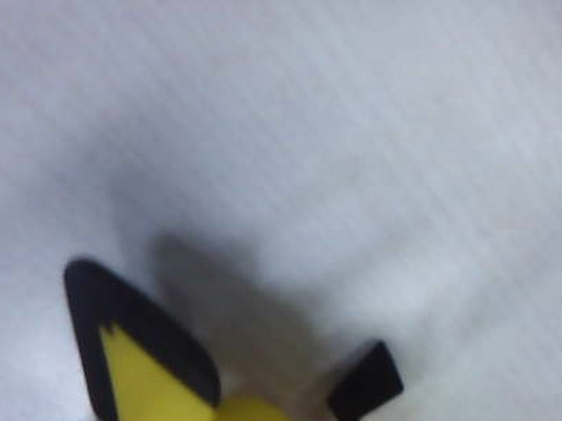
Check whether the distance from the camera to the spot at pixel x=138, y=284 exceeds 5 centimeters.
yes
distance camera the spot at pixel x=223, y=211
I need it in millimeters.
102 millimeters
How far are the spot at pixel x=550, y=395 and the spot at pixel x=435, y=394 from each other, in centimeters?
2.4 centimeters
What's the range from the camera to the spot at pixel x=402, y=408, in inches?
4.7 inches
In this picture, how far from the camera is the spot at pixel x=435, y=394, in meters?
0.119 meters
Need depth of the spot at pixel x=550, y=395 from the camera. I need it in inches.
4.7 inches
